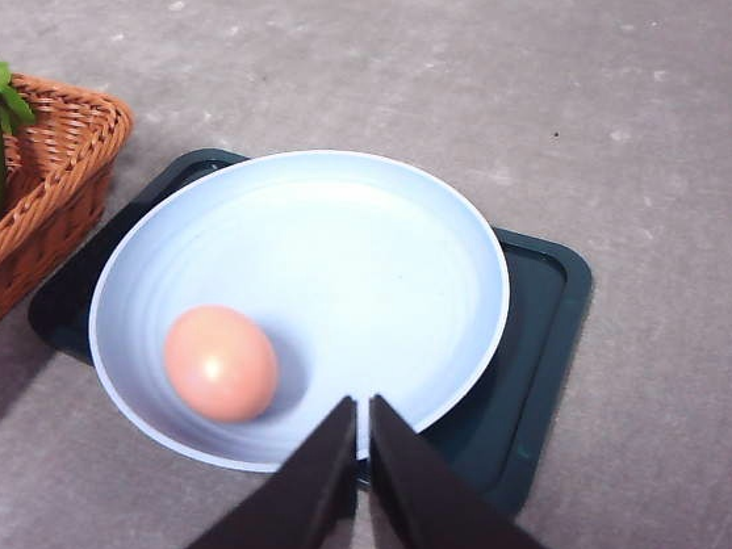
depth of the spot at pixel (376, 40):
0.490 m
reddish-brown egg pixel:
(221, 363)
depth to the spot at pixel (237, 455):
0.238 m
pixel of the flat black tray:
(540, 352)
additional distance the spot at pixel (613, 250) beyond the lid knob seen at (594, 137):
No lid knob in this image
the light-blue plate seen at (363, 259) observed depth:
0.323 m
dark wicker basket pixel:
(49, 208)
